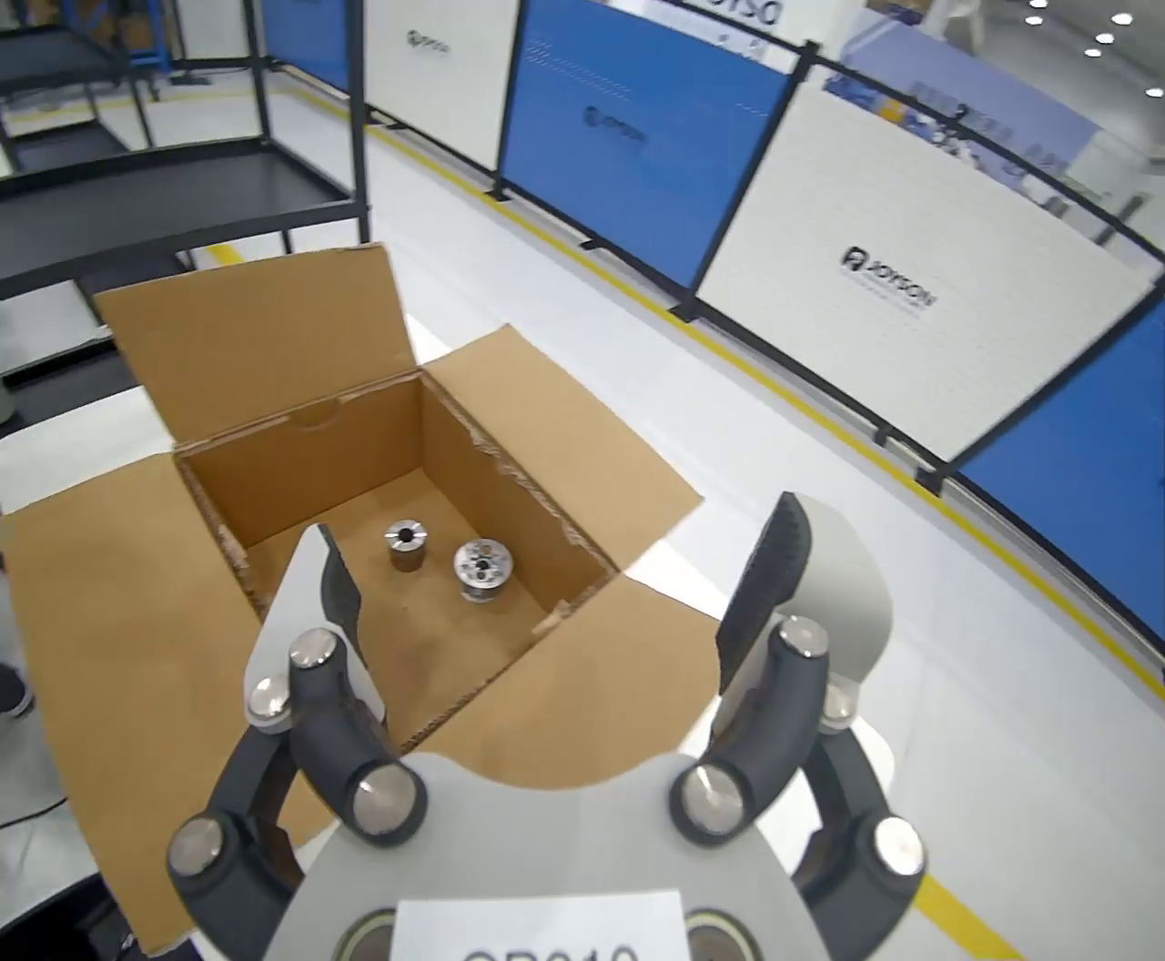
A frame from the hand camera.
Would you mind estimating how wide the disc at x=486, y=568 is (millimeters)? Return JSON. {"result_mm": 60}
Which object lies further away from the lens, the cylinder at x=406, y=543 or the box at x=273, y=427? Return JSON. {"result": "cylinder"}
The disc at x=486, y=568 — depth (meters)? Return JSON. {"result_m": 0.470}
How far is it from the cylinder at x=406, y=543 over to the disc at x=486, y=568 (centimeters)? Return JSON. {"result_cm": 8.6}
